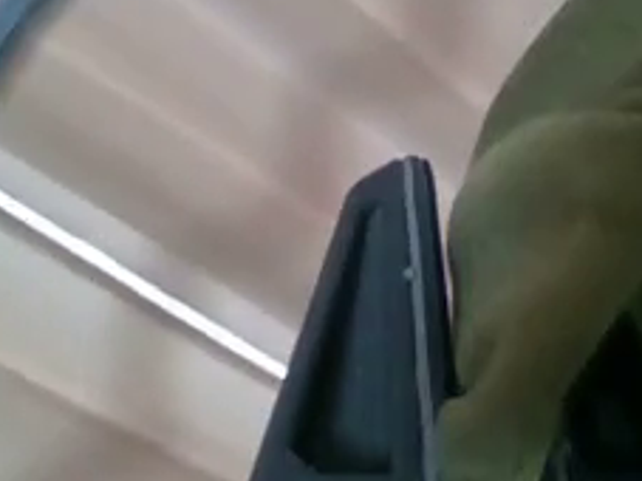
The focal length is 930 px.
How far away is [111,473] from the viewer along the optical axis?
75.3 cm

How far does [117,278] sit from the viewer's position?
2.353ft

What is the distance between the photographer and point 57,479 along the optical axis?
73.8cm

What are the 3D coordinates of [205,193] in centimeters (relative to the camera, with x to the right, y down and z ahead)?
(-9.1, -3.7, 72.3)

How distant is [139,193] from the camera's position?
0.705m

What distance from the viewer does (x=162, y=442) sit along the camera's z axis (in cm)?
77.1

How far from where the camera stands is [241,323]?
76.3 cm

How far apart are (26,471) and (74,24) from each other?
0.344 meters

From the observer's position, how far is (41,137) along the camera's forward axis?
669 mm

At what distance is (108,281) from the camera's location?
28.17 inches

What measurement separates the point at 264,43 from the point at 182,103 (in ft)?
0.254

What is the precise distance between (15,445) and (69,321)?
0.341 ft

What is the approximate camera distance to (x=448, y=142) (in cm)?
78.5

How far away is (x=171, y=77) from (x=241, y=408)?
0.934ft

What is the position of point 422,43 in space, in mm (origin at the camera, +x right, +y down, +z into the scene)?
(83, -163, 752)

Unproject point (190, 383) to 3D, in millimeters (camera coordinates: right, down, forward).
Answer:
(-108, 117, 766)

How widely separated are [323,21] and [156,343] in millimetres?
288
